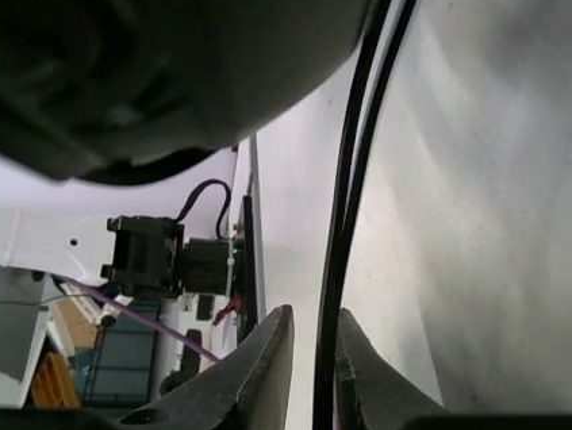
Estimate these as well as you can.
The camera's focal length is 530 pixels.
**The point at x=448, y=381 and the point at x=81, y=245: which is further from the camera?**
point at x=81, y=245

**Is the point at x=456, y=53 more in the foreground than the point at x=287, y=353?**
No.

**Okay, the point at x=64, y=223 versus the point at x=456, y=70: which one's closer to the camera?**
point at x=456, y=70

